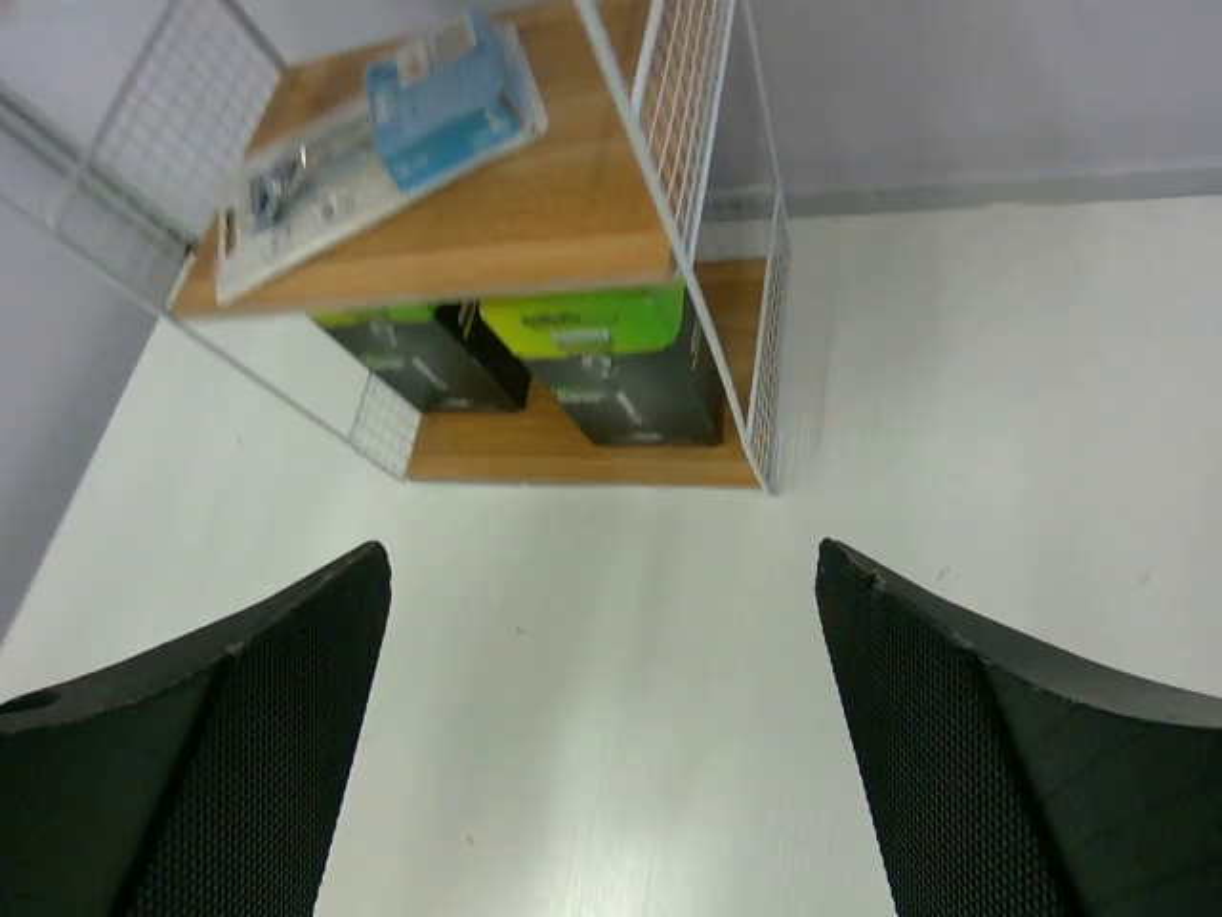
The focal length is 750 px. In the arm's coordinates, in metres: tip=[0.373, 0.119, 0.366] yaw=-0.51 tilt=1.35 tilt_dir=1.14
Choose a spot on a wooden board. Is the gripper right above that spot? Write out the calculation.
Wooden board: at (558, 218)
Spot straight below the gripper: (797, 745)
Gap right in the image ≈ -0.051 m
Gap up in the image ≈ 0.194 m
Image right, in the arm's axes = (cos(yaw), sin(yaw)) = (cos(-0.51), sin(-0.51)) = (0.873, -0.488)
Image up, in the arm's axes = (-sin(yaw), cos(yaw)) = (0.488, 0.873)
Move = gap right * image right + gap up * image up = -0.051 * (0.873, -0.488) + 0.194 * (0.488, 0.873) = (0.050, 0.194) m
New position = tip + move = (0.373, 0.119) + (0.050, 0.194) = (0.423, 0.313) m
Length of the move = sqrt(0.050^2 + 0.194^2) = 0.200 m
Lined up (within 0.02 m)? 0.200 >= 0.02, so no
